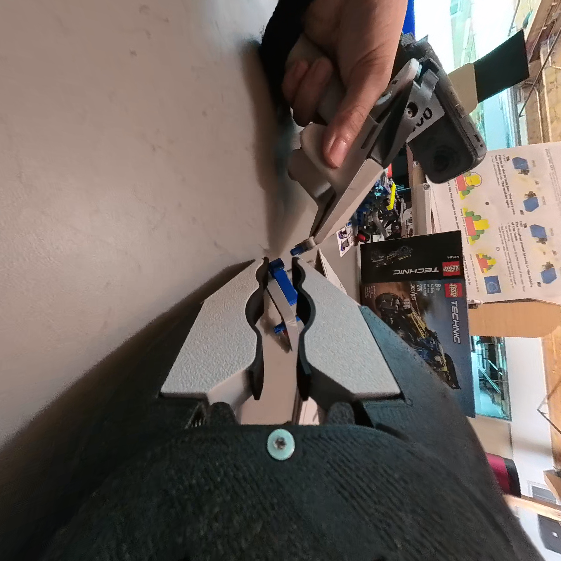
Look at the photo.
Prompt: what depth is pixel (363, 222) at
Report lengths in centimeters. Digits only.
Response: 37.5

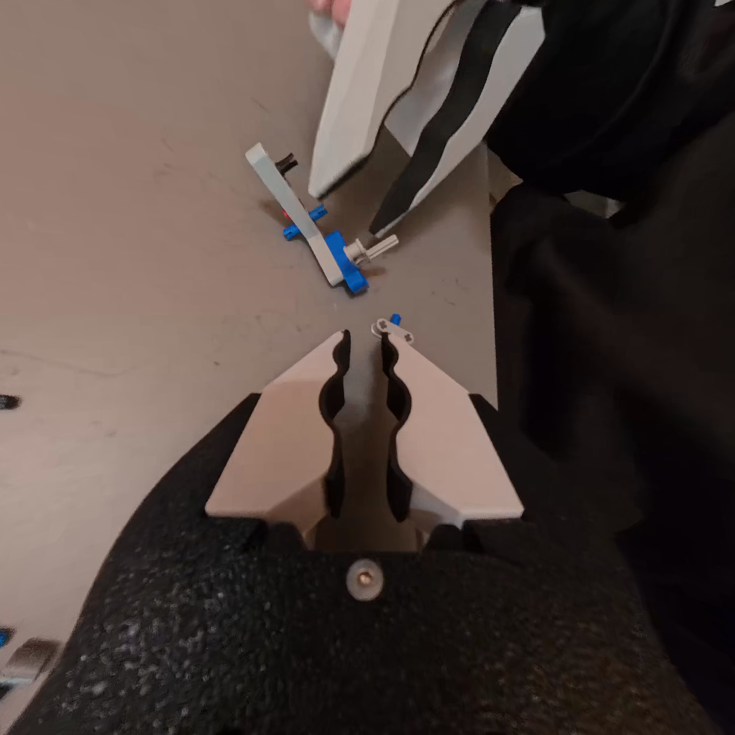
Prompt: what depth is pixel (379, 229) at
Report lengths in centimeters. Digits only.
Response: 15.5

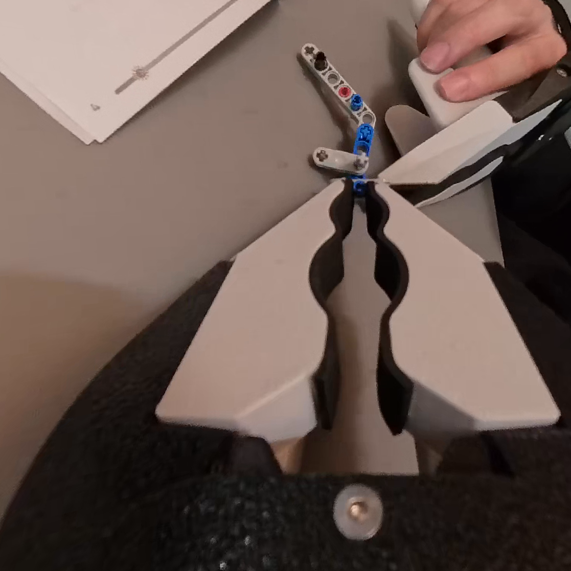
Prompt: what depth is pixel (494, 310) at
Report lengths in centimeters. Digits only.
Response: 7.9

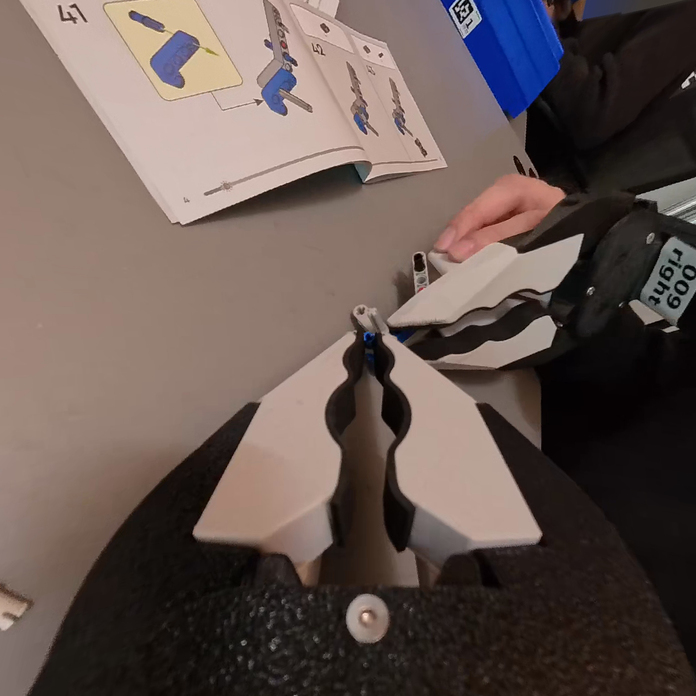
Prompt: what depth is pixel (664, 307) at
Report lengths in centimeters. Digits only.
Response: 18.9

